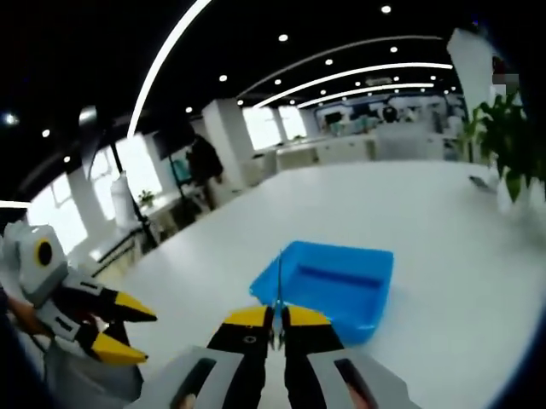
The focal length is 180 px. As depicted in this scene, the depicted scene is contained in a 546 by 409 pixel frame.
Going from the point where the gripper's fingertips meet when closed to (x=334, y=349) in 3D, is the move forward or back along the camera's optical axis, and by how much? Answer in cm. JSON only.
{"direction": "back", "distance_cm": 7.0}

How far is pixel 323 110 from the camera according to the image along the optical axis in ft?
15.888

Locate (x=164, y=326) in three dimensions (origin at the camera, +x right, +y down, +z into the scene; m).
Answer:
(-0.209, 0.206, 0.248)

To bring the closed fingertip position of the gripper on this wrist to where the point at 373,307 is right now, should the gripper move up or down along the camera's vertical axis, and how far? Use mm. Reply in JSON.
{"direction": "down", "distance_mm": 58}

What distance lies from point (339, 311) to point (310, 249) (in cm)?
11.2

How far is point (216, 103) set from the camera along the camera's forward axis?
3079 millimetres

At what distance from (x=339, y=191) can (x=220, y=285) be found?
48.8 cm

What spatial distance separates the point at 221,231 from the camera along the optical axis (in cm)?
58.4

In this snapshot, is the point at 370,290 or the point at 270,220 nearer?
the point at 370,290

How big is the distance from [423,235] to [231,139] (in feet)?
12.707

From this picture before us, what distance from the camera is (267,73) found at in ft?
9.445

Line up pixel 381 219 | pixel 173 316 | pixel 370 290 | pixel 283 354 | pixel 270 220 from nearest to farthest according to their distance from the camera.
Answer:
1. pixel 283 354
2. pixel 370 290
3. pixel 173 316
4. pixel 381 219
5. pixel 270 220

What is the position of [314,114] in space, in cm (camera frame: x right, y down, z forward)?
(126.7, -335.7, 509.2)

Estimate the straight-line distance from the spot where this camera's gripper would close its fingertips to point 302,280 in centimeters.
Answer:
17.2

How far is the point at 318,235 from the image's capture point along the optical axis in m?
0.401

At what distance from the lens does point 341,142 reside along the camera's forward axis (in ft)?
7.547

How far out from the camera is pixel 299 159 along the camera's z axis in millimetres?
3675

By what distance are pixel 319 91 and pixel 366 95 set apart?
4.774ft

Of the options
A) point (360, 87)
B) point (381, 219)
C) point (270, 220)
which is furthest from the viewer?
point (360, 87)

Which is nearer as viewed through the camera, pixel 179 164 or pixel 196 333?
pixel 196 333

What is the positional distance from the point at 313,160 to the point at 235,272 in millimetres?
3854

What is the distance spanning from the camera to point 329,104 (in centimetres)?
468.4

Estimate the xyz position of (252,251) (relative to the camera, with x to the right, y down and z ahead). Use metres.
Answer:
(-0.055, 0.080, 0.420)

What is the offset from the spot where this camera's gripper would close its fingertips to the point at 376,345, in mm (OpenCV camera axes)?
(114, 87, 21)

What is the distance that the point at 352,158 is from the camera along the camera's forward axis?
2.313m

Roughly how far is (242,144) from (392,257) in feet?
13.358

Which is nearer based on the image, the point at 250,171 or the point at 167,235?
the point at 167,235
